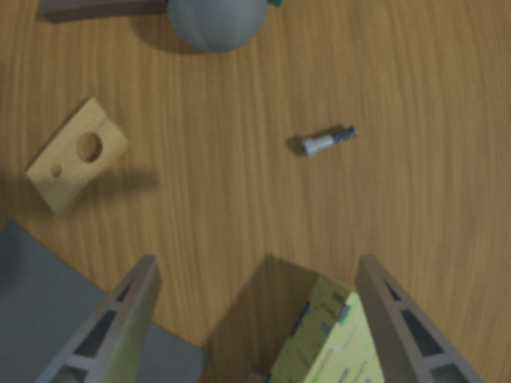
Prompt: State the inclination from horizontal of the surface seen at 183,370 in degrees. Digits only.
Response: 37

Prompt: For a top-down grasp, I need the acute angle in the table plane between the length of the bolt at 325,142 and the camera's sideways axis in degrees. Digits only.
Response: 20

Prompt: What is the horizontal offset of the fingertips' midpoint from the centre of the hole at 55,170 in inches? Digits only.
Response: 5

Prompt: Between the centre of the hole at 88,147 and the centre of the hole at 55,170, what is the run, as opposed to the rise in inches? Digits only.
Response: 1

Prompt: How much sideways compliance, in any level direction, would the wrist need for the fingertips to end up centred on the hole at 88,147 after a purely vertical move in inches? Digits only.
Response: 4

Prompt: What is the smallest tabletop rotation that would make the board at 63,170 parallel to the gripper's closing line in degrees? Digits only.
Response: 42

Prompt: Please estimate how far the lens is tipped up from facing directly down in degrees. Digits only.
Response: 7

